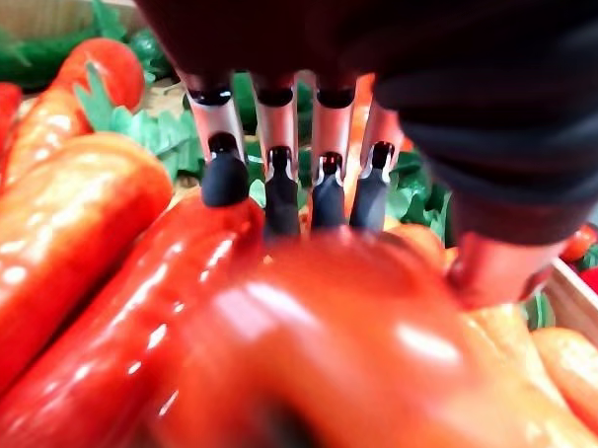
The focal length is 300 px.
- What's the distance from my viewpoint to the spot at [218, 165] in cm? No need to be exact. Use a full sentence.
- Relative to the camera, the spot at [218, 165] sits at a depth of 11 cm.
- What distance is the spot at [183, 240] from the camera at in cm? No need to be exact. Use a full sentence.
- Seen from the camera, the spot at [183, 240] lies at a depth of 10 cm.
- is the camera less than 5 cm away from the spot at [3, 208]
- No.
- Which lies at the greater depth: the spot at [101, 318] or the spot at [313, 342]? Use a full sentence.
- Comparing the spot at [313, 342] and the spot at [101, 318], the more distant object is the spot at [101, 318].
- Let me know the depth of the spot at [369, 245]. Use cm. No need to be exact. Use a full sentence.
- The spot at [369, 245] lies at roughly 9 cm from the camera.
